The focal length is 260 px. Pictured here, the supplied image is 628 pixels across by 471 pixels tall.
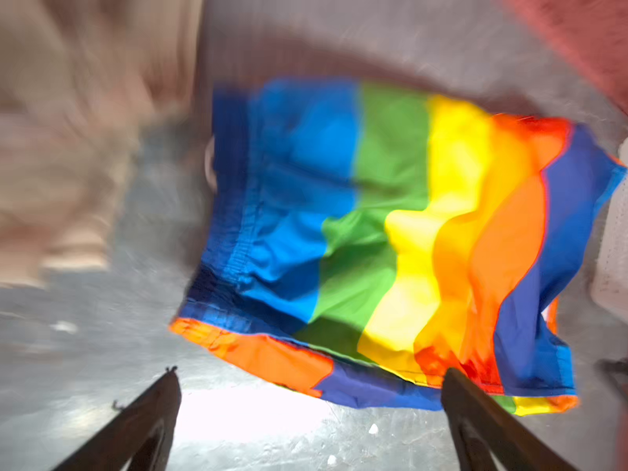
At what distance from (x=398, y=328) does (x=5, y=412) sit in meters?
0.265

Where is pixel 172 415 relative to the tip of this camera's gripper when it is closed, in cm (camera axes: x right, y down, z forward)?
(-4.7, 0.7, -0.5)

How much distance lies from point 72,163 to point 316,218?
15.6 centimetres

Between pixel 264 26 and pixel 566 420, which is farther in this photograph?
pixel 566 420

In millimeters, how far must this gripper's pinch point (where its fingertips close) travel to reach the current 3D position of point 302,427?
173

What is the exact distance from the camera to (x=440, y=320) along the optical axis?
25.2 cm

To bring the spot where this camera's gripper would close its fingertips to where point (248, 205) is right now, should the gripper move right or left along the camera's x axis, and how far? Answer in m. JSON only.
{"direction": "left", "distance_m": 0.040}

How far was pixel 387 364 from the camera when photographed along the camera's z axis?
21.5 centimetres

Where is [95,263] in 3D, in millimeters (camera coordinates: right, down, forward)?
(-141, 17, 170)

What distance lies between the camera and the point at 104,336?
0.567 feet

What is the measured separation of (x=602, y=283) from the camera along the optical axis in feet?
1.377

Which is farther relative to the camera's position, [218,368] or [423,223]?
[423,223]

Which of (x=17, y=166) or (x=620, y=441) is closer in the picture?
(x=17, y=166)

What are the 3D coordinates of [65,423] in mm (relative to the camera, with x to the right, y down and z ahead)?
(-156, 111, 165)

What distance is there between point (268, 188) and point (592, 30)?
1.685 feet

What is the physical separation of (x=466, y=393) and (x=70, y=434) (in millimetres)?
230

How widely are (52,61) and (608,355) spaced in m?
0.777

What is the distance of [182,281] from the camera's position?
0.627 ft

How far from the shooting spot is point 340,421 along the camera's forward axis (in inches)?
9.66

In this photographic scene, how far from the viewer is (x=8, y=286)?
0.153 meters

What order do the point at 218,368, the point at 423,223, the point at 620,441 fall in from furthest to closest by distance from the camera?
the point at 620,441 > the point at 423,223 > the point at 218,368

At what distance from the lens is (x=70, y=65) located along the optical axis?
0.157m

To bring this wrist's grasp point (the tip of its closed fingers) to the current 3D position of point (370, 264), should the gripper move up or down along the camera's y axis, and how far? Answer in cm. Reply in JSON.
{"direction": "up", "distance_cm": 3.0}

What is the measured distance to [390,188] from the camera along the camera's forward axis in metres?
0.201

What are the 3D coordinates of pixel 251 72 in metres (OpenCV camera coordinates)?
(-0.050, -0.121, 0.209)

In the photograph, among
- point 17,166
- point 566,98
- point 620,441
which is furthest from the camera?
point 620,441

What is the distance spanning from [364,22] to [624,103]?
21.91 inches
